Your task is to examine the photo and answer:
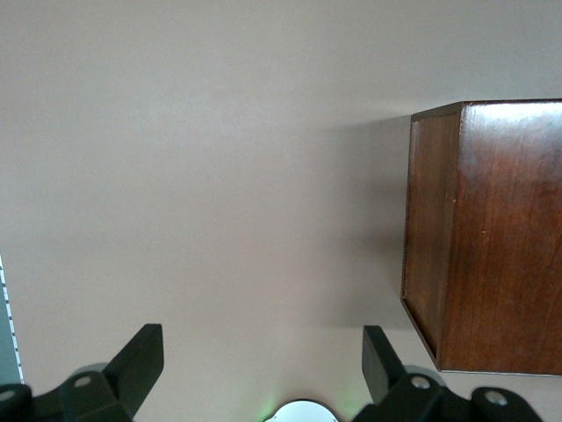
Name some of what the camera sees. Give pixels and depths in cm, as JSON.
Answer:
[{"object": "box", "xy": [493, 238], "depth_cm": 40.5}]

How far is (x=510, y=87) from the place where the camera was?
0.56 m

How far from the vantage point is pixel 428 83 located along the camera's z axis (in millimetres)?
570

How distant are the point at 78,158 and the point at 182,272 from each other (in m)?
0.30

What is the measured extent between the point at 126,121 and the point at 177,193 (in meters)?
0.16

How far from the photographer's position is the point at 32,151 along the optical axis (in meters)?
0.66

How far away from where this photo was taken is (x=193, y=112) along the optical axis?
61.5cm

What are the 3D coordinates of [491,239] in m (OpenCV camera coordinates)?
(0.249, 0.030, 0.405)

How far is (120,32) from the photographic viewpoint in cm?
59.6

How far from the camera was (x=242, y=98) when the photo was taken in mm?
603

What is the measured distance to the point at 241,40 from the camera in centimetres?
58.3

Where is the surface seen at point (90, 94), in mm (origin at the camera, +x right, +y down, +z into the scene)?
(-359, -222, 624)

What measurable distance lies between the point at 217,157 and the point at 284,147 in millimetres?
125

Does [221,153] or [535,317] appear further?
[221,153]

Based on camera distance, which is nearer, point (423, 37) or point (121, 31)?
point (423, 37)

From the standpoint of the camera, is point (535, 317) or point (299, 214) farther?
point (299, 214)

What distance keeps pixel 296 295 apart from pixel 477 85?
0.49 meters

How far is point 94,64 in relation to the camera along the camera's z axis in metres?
0.61
